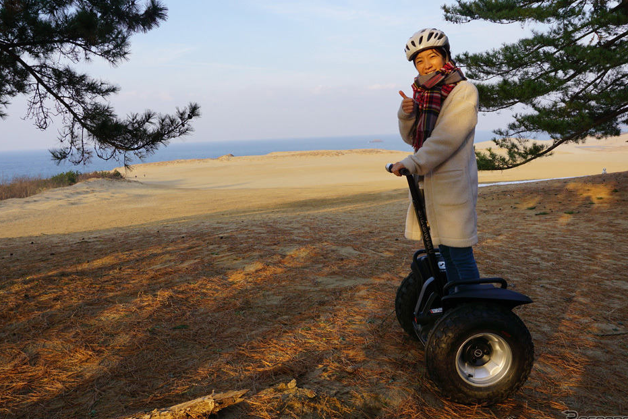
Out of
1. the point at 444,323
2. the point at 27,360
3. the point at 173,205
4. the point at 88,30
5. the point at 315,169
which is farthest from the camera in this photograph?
the point at 315,169

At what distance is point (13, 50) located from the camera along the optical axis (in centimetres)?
542

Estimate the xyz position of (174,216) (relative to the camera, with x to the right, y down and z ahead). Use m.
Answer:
(-4.19, 0.22, 12.53)

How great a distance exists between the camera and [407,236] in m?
2.67

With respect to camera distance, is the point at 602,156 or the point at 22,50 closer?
the point at 22,50

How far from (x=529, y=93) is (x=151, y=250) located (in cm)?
766

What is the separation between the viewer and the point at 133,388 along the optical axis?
8.29 ft

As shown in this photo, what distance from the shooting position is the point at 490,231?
7.19 m

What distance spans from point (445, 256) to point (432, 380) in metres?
0.73

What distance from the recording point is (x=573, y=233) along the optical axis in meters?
6.81

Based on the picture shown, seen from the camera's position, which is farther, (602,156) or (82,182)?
(602,156)

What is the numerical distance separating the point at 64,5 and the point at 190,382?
5381mm

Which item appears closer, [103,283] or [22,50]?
[103,283]

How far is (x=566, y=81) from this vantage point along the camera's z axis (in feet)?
28.8

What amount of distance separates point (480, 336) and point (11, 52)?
244 inches

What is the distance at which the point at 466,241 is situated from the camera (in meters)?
2.43

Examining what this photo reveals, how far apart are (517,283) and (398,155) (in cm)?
4006

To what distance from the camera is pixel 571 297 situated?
3.92 m

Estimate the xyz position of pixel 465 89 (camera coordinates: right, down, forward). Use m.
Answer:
(0.87, -0.69, 2.43)

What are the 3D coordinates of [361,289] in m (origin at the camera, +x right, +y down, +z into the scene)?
(0.46, 0.77, 4.05)

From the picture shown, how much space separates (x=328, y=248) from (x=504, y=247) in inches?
96.1

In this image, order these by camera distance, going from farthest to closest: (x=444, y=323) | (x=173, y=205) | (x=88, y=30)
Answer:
1. (x=173, y=205)
2. (x=88, y=30)
3. (x=444, y=323)

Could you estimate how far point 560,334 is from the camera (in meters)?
3.19
